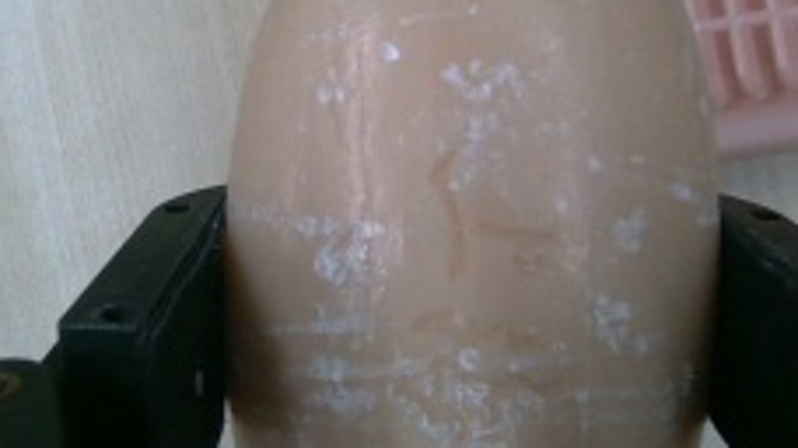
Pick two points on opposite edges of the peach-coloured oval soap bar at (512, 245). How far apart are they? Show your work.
Actual size ≈ 5.0 cm
Edges: (229, 245), (715, 245)
Apparent size = 715 - 229 = 486 px
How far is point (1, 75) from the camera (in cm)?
16.8
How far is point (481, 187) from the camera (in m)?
0.069
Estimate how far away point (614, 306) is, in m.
0.071
